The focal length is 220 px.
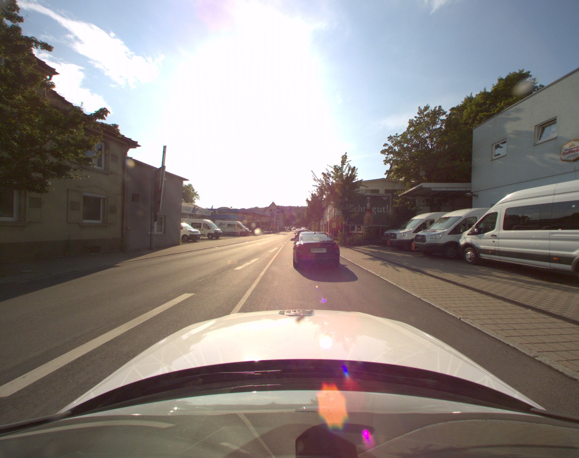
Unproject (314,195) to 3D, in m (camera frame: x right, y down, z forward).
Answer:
(3.35, -5.21, 35.29)

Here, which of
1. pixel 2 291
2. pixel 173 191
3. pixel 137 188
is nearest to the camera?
pixel 2 291

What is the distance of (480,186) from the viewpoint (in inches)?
571

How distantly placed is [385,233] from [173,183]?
1716 cm

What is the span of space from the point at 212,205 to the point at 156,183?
42.0 metres

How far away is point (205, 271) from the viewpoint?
782 cm

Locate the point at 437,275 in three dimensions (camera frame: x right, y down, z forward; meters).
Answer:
(4.50, 1.46, 6.79)

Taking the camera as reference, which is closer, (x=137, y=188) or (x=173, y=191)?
(x=137, y=188)

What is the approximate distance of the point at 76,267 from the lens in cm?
828

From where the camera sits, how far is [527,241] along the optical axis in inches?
255

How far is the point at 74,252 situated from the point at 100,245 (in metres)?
1.22

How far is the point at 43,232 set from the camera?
944 centimetres

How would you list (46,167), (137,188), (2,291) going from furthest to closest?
(137,188), (46,167), (2,291)

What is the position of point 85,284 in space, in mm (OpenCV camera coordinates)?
(-5701, 1541, 5938)

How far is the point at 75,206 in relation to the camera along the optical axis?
10559mm

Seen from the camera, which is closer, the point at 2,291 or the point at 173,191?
the point at 2,291

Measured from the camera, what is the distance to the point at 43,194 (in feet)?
27.0

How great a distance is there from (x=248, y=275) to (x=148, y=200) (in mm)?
12093

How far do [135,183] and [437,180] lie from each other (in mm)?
22157

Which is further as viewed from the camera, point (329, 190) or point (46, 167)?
point (329, 190)

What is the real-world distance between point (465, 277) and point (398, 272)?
71.3 inches

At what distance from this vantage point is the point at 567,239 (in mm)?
5508

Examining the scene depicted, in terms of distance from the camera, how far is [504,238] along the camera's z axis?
23.7 ft
